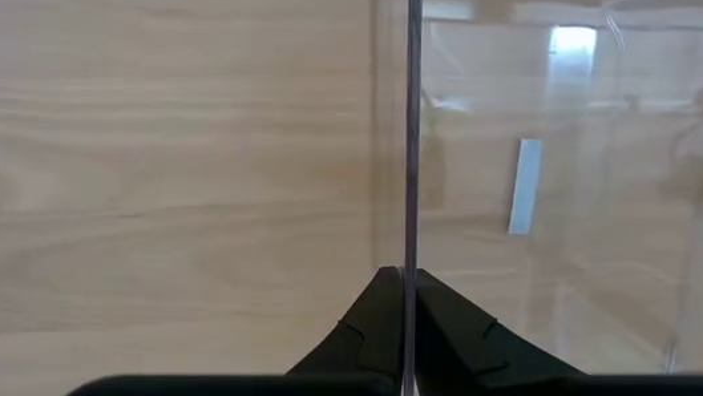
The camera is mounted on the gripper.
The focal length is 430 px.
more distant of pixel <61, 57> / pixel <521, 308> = pixel <521, 308>
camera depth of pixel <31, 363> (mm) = 176
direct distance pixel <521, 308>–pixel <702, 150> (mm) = 104
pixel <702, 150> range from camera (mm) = 183
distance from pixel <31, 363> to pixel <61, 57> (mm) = 124
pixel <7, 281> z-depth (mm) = 167
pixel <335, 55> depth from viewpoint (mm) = 159
